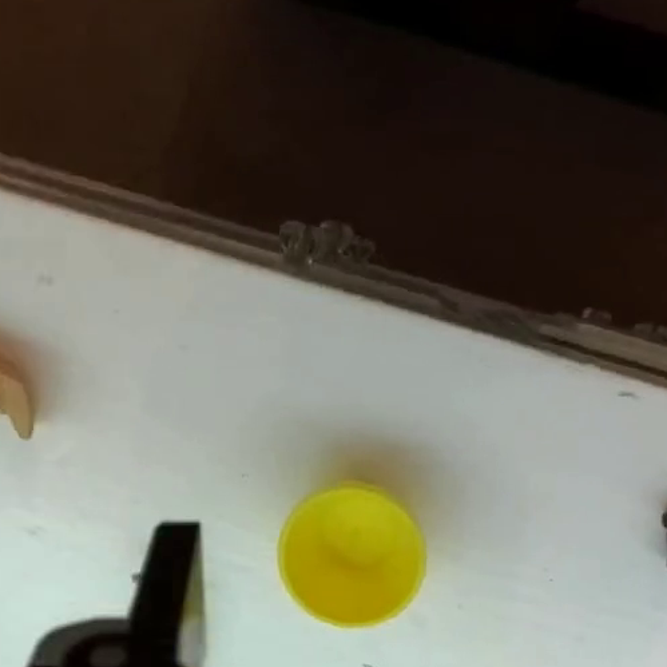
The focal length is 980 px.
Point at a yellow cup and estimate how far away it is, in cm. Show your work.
Pixel: (353, 551)
Opposite edges: (299, 503), (403, 607)
Size in pixels = sqrt((403 - 299)^2 + (607 - 503)^2) = 147 px
True size ≈ 5.9 cm
Depth = focal length * true size / size in pixels = 980 * 5.9 / 147 = 39.3 cm
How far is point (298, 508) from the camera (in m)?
0.39
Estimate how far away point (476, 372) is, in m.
0.40
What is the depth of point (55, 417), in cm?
43.1
